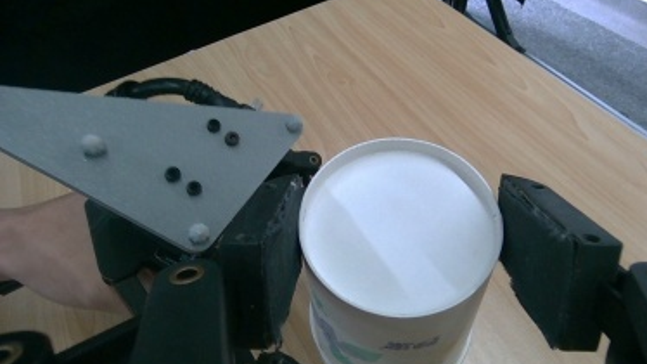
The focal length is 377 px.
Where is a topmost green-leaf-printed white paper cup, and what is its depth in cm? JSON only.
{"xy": [398, 232], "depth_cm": 8.7}
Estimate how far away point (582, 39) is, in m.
1.486
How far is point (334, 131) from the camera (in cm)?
38.9
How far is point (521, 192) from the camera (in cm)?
8.7
